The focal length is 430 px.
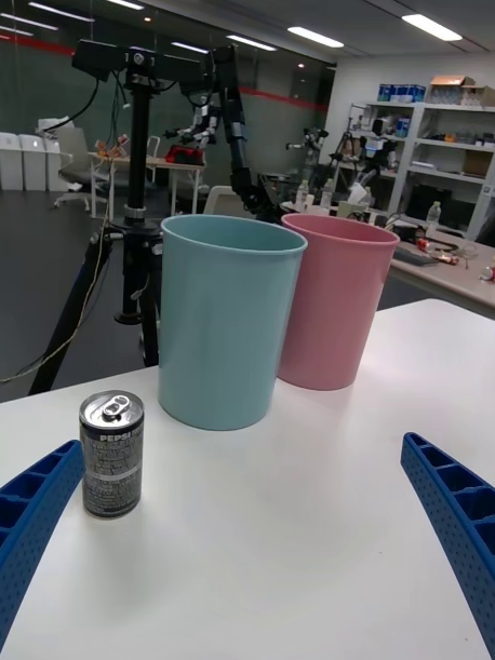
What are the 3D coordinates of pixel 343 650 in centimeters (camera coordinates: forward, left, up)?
(28.9, -6.6, -22.1)

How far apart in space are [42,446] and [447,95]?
7.786m

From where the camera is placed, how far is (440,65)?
21.661ft

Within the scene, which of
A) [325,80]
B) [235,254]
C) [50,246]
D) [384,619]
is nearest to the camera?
[384,619]

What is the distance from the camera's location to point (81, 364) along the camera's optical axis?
2.152 metres

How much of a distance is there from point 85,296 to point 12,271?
2.713m

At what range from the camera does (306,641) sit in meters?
0.292

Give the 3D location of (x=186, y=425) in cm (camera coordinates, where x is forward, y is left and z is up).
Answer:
(50.6, 7.3, -11.3)

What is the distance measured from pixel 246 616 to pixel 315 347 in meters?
0.349

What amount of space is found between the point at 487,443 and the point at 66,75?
7214mm

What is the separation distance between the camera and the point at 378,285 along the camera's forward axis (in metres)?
0.571

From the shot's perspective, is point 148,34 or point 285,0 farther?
point 148,34

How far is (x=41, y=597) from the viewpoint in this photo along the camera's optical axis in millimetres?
301

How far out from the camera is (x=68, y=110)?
6089 mm

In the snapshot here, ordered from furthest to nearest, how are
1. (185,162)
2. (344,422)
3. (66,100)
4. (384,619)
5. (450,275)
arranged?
(66,100)
(185,162)
(450,275)
(344,422)
(384,619)

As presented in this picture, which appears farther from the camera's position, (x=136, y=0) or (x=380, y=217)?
(x=136, y=0)

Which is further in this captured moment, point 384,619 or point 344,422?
point 344,422

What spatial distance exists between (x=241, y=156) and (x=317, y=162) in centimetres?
732.0

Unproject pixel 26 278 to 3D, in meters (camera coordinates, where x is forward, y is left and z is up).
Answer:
(3.073, 1.611, 0.379)

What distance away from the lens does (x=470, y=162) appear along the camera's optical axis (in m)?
6.486

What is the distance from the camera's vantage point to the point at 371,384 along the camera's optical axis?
2.145 feet

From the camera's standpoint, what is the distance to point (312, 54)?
727.2 centimetres

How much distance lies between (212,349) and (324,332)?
0.617 feet
